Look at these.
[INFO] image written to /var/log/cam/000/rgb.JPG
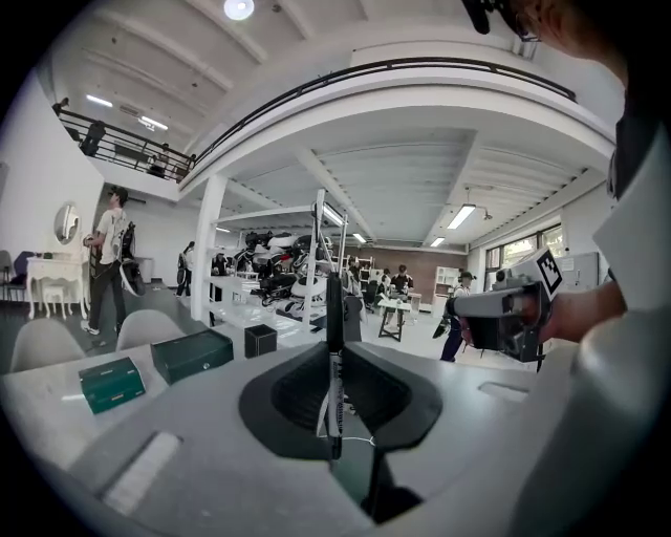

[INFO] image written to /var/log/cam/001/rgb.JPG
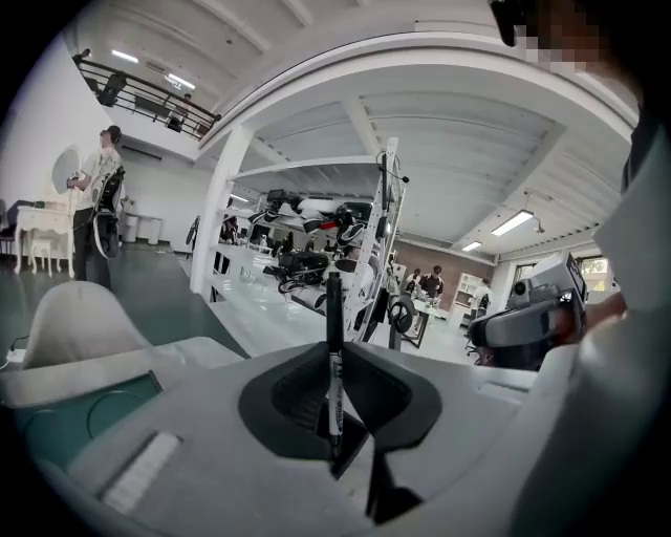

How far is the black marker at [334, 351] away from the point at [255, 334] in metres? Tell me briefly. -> I get 1.90 m.
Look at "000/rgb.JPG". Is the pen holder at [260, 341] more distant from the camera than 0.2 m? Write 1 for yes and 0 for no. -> 1
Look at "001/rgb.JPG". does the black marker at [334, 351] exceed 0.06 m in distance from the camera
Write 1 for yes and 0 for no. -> 1
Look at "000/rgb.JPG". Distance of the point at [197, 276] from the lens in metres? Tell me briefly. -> Looks like 2.04 m.
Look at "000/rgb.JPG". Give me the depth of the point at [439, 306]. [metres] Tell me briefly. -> That's 4.86 m.
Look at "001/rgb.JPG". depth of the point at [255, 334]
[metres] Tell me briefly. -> That's 1.61 m.
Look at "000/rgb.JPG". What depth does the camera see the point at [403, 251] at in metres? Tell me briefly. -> Its depth is about 5.30 m.
